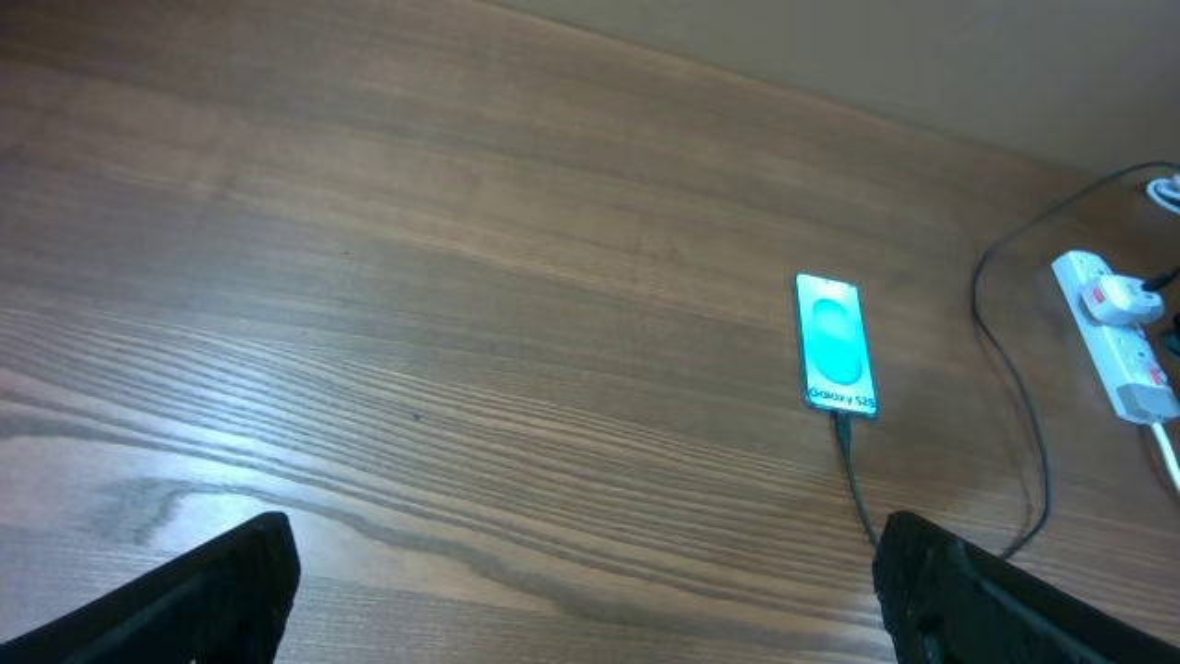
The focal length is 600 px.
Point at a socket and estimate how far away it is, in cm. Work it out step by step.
Pixel: (1132, 375)
Edges: (1089, 350), (1139, 326)
Apparent size = √((1139 − 1089)² + (350 − 326)²) = 55 px
True size ≈ 5.8 cm
Depth = focal length × true size ÷ apparent size = 600 × 5.8 ÷ 55 = 63.3 cm
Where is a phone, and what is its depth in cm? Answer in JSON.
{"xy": [834, 338], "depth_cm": 56.3}
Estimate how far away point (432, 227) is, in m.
0.534
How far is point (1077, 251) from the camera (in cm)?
68.5
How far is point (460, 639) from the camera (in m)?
0.380
